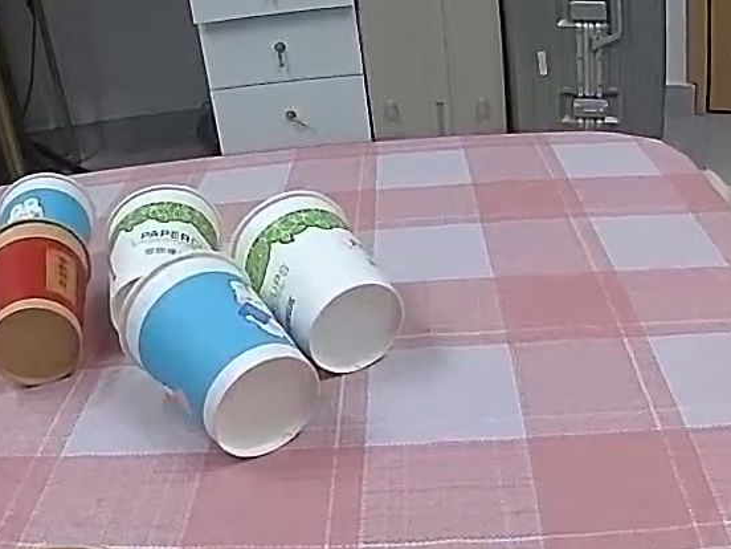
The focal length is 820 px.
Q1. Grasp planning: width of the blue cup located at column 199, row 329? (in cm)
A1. 5.5

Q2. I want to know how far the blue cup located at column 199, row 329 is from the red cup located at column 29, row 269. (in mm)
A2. 142

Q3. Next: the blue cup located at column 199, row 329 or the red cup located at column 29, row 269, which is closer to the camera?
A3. blue cup

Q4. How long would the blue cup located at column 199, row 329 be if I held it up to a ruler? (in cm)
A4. 10.2

